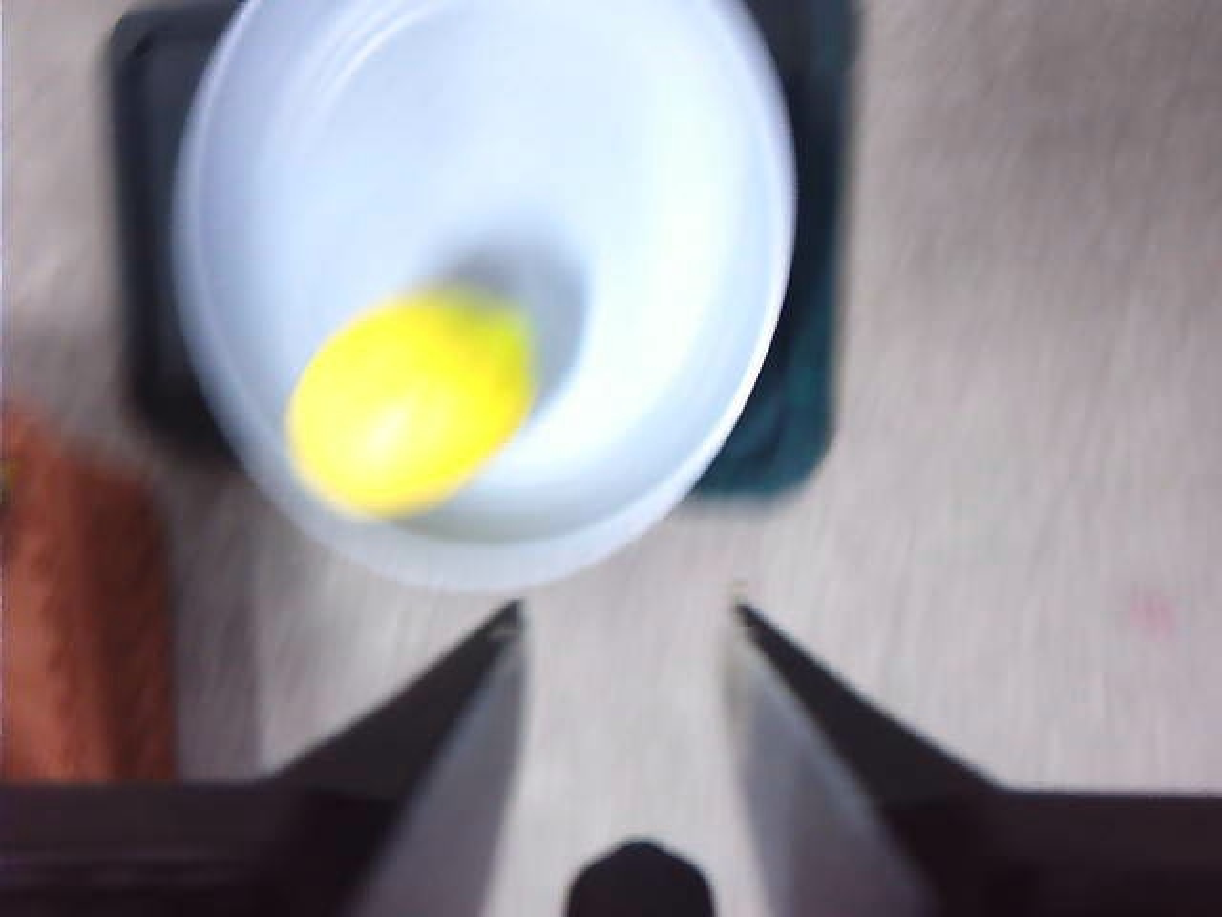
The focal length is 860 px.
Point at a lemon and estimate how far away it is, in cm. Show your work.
Location: (417, 390)
Opposite edges: (343, 327), (481, 465)
Apparent size = √((481 - 343)² + (465 - 327)²) = 195 px
Actual size ≈ 5.2 cm
Depth = focal length × actual size / apparent size = 860 × 5.2 / 195 = 22.9 cm
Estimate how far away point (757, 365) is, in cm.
21.8
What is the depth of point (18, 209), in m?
0.35
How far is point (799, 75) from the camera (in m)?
0.23
